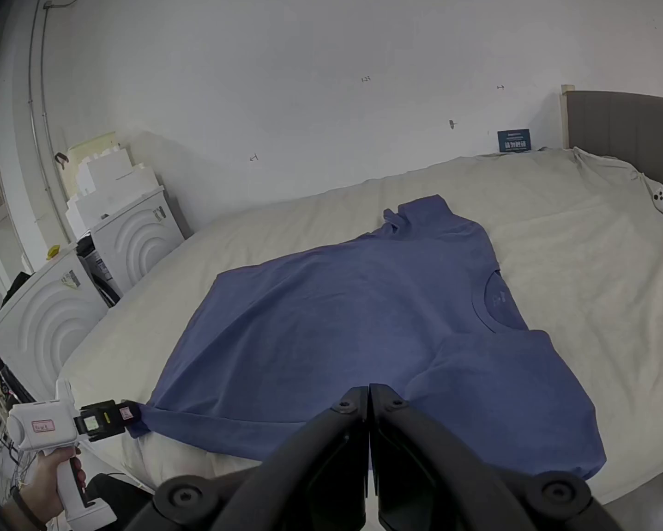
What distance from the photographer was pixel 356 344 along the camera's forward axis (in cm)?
33.7

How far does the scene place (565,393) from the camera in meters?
0.161

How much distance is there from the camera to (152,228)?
124.7 centimetres

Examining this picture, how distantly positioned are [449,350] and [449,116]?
1.135 meters

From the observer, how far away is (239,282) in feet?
2.002

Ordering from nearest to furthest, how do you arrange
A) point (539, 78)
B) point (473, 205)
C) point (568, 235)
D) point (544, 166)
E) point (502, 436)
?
1. point (502, 436)
2. point (568, 235)
3. point (473, 205)
4. point (544, 166)
5. point (539, 78)

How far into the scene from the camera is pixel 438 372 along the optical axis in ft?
0.809

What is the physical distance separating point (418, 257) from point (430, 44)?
107.1 centimetres

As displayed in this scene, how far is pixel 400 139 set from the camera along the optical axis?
1100mm

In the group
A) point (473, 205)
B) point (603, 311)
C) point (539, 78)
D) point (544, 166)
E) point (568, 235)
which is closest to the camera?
point (603, 311)

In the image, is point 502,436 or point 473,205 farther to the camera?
point 473,205

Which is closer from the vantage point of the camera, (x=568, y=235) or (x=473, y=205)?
(x=568, y=235)

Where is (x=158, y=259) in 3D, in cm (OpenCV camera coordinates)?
(-95.2, -4.1, 125.5)

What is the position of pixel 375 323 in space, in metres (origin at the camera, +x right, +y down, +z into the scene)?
(0.060, 0.080, 0.356)

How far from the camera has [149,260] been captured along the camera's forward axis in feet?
3.931

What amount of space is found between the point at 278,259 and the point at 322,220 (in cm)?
24.2

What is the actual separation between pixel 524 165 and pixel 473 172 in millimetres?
203

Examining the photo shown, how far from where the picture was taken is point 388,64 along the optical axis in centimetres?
93.2

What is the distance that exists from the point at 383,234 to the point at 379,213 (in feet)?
0.569

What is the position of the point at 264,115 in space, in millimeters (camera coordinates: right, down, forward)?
(-354, -736, 1155)

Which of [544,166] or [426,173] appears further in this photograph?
[426,173]

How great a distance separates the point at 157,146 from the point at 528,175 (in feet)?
6.243

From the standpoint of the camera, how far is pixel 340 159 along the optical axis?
120.5 cm
